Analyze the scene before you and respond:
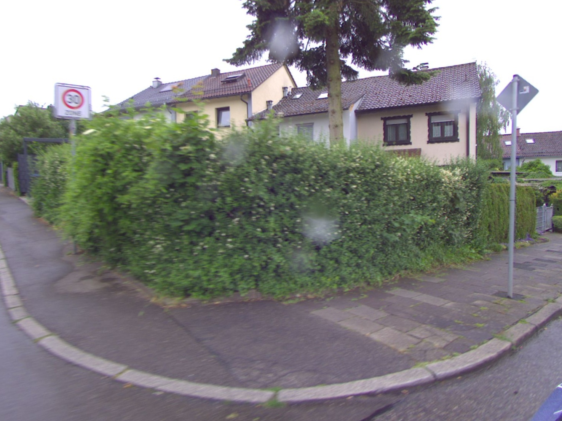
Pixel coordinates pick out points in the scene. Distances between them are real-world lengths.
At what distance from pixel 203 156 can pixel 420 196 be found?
4.36 meters

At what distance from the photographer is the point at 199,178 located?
16.4 ft

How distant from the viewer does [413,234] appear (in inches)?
300

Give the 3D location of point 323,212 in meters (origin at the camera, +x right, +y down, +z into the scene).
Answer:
(0.62, 0.02, 5.53)

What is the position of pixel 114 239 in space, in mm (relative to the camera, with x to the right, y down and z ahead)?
(-2576, 424, 5772)

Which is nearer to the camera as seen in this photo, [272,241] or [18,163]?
[272,241]

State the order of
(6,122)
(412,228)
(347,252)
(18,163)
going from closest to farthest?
(347,252) < (412,228) < (18,163) < (6,122)

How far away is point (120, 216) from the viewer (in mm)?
5579

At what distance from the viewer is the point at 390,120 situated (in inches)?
833

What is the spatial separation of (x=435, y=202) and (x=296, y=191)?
12.2 ft

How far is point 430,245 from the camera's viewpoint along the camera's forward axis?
7.68m

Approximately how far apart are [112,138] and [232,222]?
2.19 m

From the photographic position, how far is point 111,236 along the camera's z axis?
19.1ft

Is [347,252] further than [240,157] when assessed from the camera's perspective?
Yes

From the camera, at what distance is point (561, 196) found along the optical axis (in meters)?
18.1

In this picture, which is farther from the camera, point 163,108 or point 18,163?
point 18,163

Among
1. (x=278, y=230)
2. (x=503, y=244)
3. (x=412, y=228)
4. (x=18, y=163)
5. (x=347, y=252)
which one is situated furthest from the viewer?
(x=18, y=163)

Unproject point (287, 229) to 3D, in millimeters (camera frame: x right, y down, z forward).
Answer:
(86, 267, 5419)

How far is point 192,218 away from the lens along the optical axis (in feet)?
16.8

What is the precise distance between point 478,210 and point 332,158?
5.59m

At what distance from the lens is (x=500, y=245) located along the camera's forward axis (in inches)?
394

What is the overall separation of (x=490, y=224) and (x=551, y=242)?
3.95 metres

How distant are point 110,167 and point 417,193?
17.8 feet
